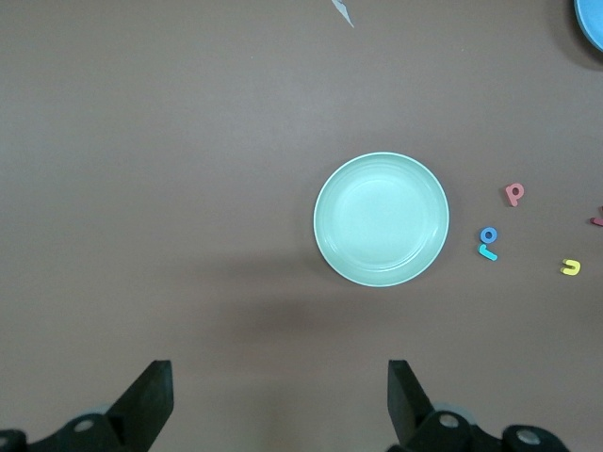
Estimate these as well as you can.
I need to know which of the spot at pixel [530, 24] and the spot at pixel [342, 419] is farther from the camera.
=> the spot at pixel [342, 419]
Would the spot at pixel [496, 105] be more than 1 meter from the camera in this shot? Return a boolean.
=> false
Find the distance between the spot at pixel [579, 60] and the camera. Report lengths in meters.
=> 0.520 meters
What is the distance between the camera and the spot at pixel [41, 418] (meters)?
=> 0.599 meters
